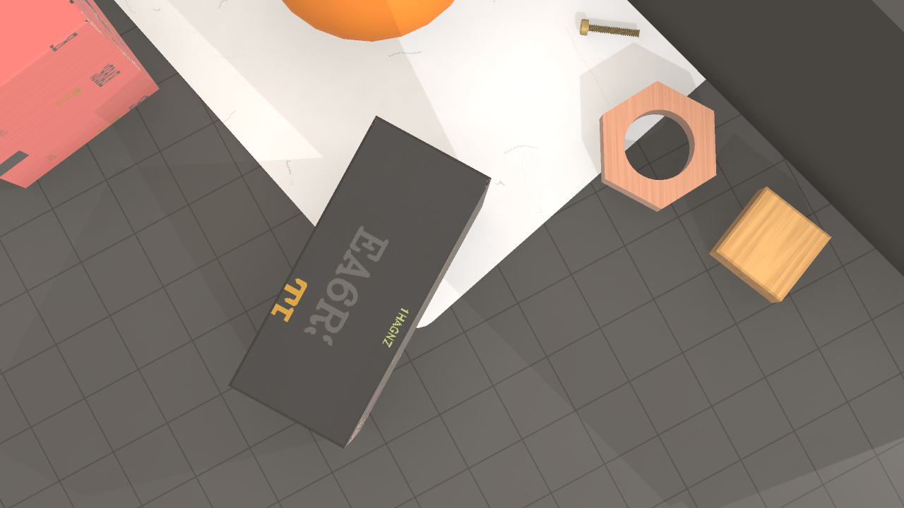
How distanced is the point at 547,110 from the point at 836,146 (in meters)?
0.14

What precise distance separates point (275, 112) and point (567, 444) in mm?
155

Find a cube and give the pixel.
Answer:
[770,245]

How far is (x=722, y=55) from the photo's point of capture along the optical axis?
0.93 meters

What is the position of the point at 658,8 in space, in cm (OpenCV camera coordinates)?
(7.0, -8.3, 96.1)

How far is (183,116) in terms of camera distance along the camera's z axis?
3.287ft

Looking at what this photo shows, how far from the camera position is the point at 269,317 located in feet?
2.72

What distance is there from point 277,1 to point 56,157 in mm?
96

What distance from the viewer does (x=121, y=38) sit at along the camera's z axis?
1.00 meters

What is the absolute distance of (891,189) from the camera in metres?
0.88

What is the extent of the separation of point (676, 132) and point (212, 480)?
20.4 cm

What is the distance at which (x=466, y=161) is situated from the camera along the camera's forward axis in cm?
100.1

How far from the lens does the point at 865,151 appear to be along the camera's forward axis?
0.86 metres

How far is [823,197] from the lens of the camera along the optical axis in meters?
1.00

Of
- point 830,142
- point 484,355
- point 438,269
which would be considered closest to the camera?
point 438,269

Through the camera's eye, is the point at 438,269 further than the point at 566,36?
No

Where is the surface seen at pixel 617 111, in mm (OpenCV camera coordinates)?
(57, -49, 981)

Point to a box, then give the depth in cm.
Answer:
(361, 283), 83.0 cm
